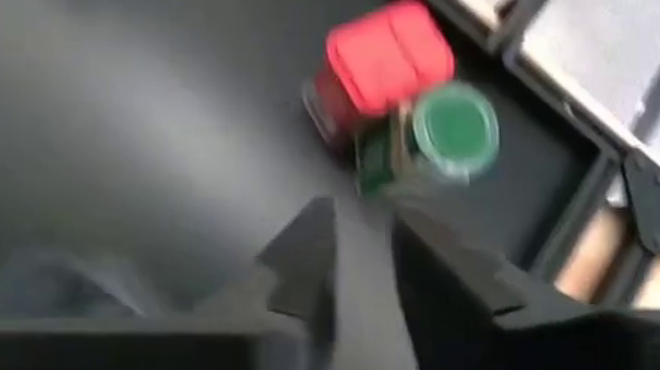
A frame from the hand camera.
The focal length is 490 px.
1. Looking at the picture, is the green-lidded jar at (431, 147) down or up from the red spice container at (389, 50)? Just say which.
down
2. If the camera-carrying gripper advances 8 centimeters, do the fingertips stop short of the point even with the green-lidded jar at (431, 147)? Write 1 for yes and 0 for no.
1
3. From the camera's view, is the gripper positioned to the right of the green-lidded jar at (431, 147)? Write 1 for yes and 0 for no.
0
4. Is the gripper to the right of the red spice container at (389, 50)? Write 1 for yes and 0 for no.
0
